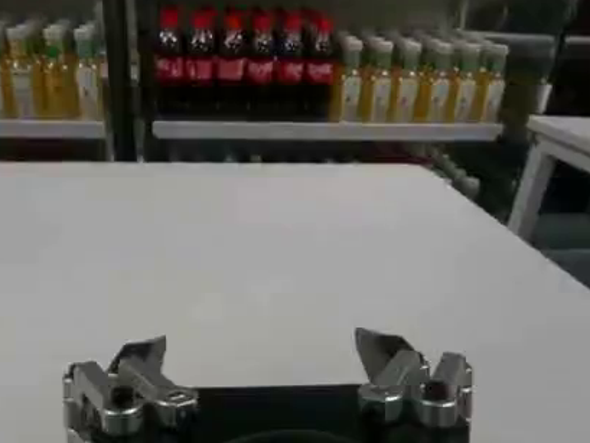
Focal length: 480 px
**Question:** how far the spot at pixel (x=176, y=77) from the spot at pixel (x=9, y=52)
(Unit: cm) Digits only.
**Answer:** 38

**Question:** I want the depth gap: how far behind the spot at pixel (x=463, y=247) is the spot at pixel (x=9, y=52)? (Unit: cm) Digits only.
**Answer:** 54

**Question:** Camera distance of the spot at pixel (x=176, y=77)? (Unit: cm) Digits only.
**Answer:** 111

**Question:** How far away from the viewer does the spot at pixel (x=65, y=117) sit? (Unit: cm) Digits only.
**Answer:** 111

**Question:** So how far away from us is the spot at pixel (x=522, y=108) in this picture? (Unit: cm) Digits only.
**Answer:** 123

**Question:** Out of the spot at pixel (x=338, y=41) and the spot at pixel (x=352, y=244), which one is the farther away?
**Answer:** spot at pixel (x=338, y=41)

**Question:** Judging from the image, how far is the spot at pixel (x=65, y=117) from the spot at pixel (x=463, y=247)? (Unit: cm) Digits only.
**Answer:** 98

